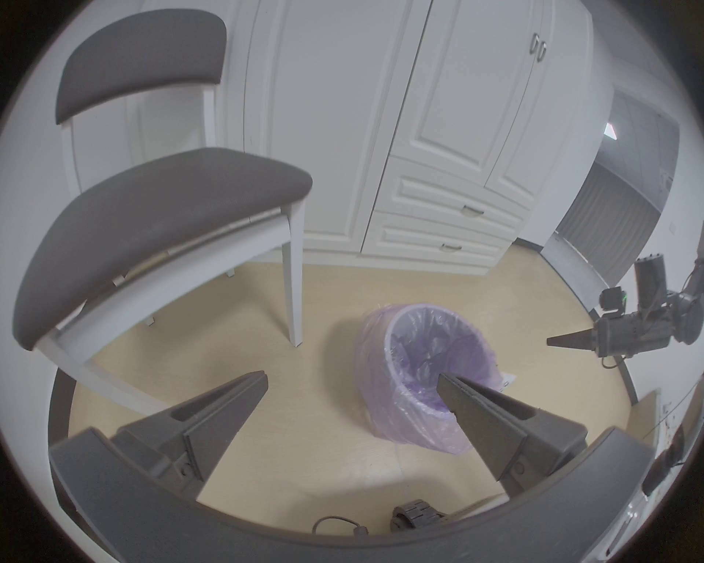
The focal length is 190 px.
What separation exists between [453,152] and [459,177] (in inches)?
3.62

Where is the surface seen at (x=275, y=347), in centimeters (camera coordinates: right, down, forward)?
(-21.2, 18.0, 49.0)

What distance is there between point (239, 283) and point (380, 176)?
587 millimetres

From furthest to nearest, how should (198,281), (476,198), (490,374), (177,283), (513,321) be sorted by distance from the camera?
(513,321)
(476,198)
(490,374)
(198,281)
(177,283)

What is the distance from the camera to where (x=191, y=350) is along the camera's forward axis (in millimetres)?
415

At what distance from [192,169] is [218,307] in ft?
1.518

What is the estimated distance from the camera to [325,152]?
45.3 cm

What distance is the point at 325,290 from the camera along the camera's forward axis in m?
0.675

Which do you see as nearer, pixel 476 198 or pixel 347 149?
pixel 347 149

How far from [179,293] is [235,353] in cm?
36.8

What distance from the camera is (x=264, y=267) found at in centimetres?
69.2

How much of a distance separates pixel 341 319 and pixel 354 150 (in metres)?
0.504

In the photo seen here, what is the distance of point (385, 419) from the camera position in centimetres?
27.8

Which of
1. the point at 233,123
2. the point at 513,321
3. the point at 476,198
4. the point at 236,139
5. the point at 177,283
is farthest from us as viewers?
the point at 513,321

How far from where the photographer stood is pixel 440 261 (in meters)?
0.831

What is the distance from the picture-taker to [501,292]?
91.9cm

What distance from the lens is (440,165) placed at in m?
0.507

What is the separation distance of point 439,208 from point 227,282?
80.4 cm

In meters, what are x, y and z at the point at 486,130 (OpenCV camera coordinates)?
(0.427, -0.484, 0.420)

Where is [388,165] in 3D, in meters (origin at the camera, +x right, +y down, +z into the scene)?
(0.109, -0.345, 0.499)

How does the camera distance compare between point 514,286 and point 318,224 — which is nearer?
point 318,224

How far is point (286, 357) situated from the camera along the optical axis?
1.564 ft

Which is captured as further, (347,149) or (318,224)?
(318,224)
